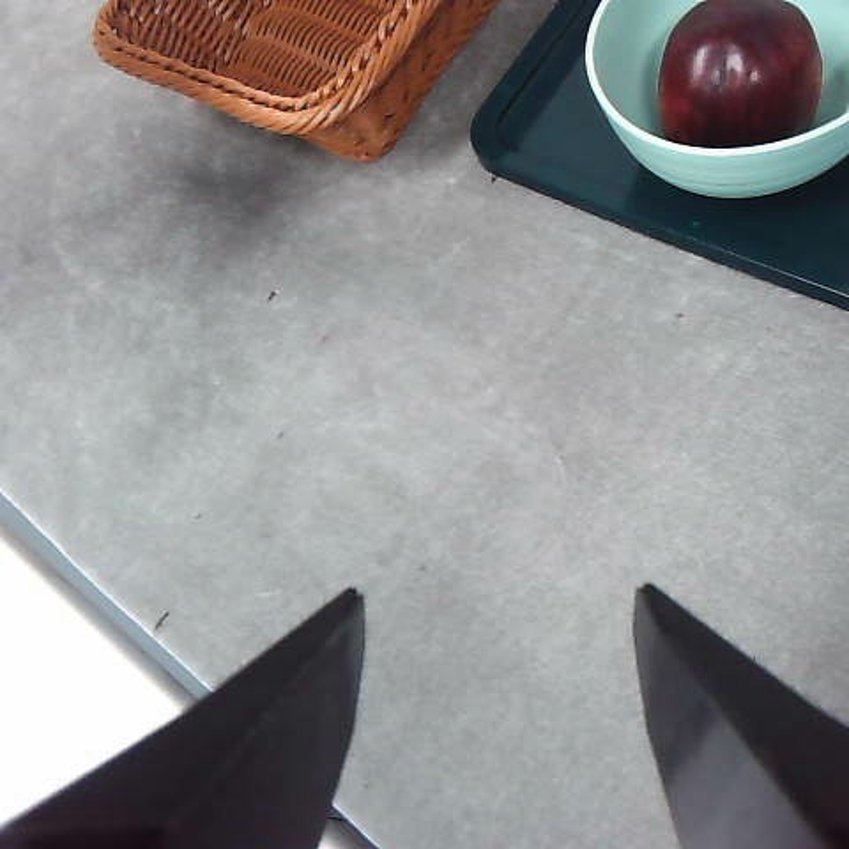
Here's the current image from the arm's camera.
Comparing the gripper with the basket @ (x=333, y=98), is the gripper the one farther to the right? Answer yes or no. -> Yes.
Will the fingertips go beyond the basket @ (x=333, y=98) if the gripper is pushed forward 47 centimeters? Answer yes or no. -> Yes.
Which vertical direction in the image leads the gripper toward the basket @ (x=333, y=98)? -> up
